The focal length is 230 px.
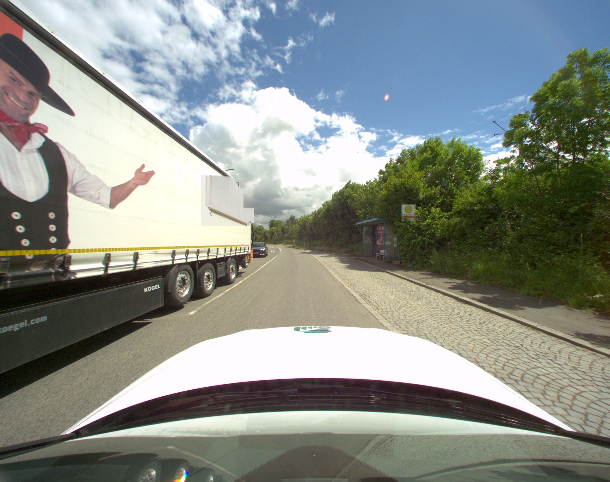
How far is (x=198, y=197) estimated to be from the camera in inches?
240

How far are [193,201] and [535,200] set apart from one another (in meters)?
11.2

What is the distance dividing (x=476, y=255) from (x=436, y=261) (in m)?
2.71

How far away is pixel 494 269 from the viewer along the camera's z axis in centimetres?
783

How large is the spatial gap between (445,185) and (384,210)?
12.0 feet

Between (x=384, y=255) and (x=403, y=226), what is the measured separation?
113 inches

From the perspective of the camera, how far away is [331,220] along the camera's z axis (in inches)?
1188

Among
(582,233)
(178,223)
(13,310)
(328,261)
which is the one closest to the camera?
(13,310)

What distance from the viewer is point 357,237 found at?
2811 cm

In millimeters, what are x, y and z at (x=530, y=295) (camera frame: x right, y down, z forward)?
(5898, 1472, 6076)

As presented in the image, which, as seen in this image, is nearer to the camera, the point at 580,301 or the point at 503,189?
the point at 580,301

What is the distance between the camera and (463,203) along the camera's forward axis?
10831 millimetres

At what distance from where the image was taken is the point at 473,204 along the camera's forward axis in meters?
10.1

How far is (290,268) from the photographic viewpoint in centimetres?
1311

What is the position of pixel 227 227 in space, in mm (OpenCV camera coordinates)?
(-2823, -415, 7845)

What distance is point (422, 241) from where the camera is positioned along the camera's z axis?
37.7 feet

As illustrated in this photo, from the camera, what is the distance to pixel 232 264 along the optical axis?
27.8 ft

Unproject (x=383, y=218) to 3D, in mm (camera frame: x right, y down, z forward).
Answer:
(4675, -1320, 14441)

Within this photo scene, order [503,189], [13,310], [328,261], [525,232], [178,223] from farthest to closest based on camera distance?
1. [328,261]
2. [503,189]
3. [525,232]
4. [178,223]
5. [13,310]

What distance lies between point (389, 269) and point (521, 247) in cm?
498

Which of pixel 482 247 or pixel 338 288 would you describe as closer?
pixel 338 288

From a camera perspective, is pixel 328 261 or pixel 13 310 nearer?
pixel 13 310

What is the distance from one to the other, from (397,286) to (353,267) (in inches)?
206
